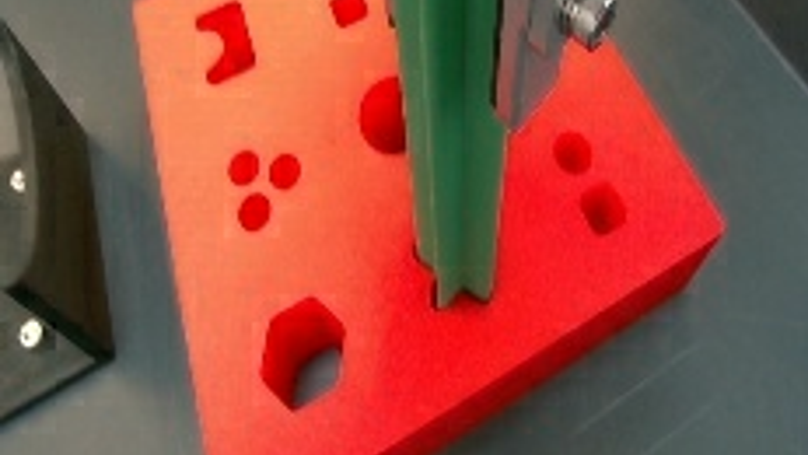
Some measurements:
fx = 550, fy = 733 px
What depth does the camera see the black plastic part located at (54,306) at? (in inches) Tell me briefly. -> It's 9.2 inches away.
